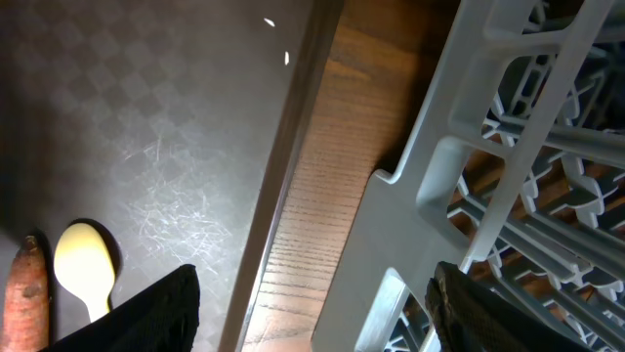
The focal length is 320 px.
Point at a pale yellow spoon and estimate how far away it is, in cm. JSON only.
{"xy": [83, 265], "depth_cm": 19.6}
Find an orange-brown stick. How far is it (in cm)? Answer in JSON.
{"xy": [26, 309], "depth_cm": 18.9}
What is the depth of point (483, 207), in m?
0.19
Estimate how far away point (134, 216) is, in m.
0.20
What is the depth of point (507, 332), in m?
0.06
